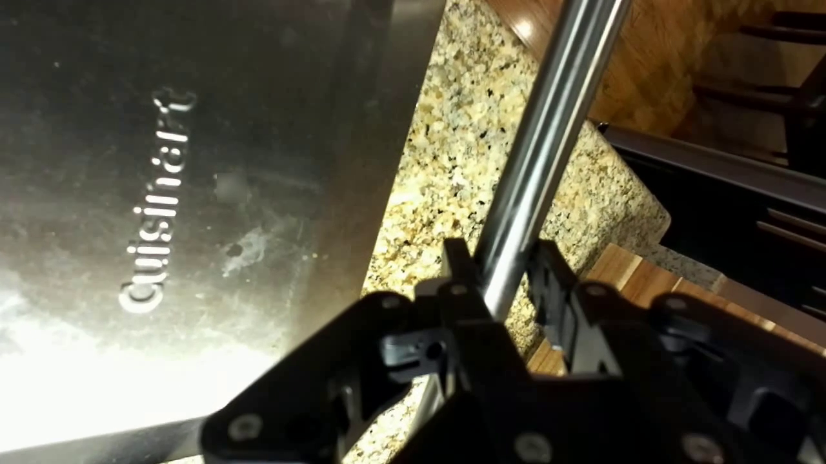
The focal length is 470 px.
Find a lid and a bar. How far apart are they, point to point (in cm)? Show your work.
Lid: pixel (213, 160), depth ≈ 18.8 cm
Bar: pixel (554, 129), depth ≈ 14.6 cm
Difference across the image ≈ 12.3 cm
Depth difference = 18.8 - 14.6 = 4.2 cm
Total distance = sqrt(difference across the image^2 + depth difference^2) = sqrt(12.3^2 + 4.2^2) = 13.0 cm
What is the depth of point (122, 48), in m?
0.159
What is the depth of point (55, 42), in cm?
14.9
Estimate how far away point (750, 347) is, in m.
0.103
